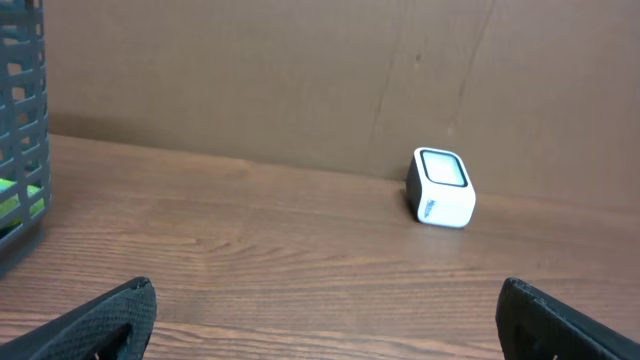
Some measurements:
camera-to-basket at pixel (25, 178) distance = 29.6 centimetres.
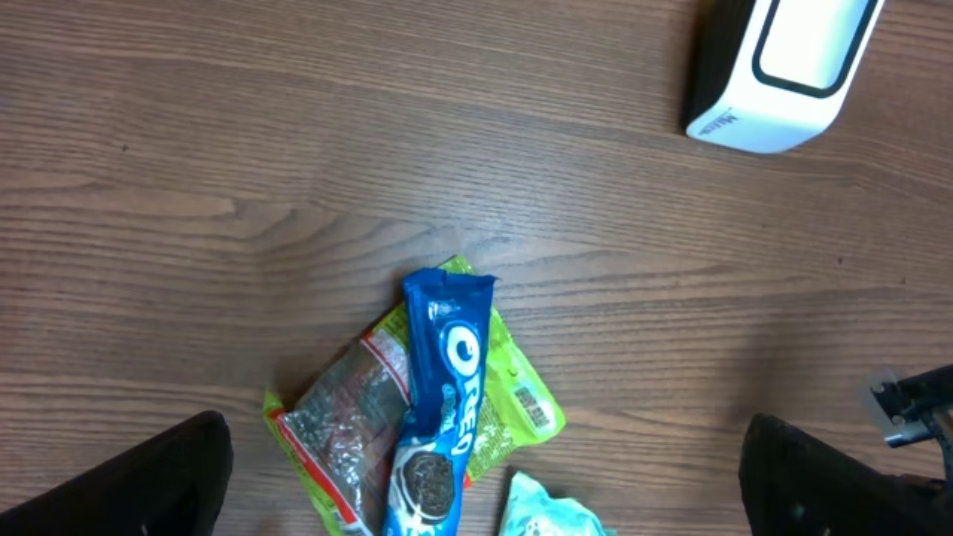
camera-to-blue wrapper at pixel (448, 297) distance = 28.7 centimetres.
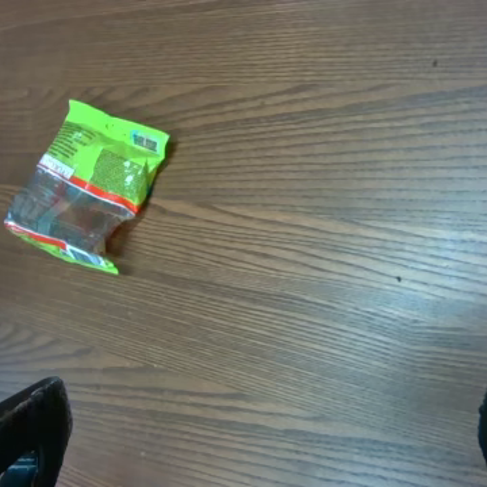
camera-to-green packet at pixel (84, 194) distance = 44.5 centimetres.
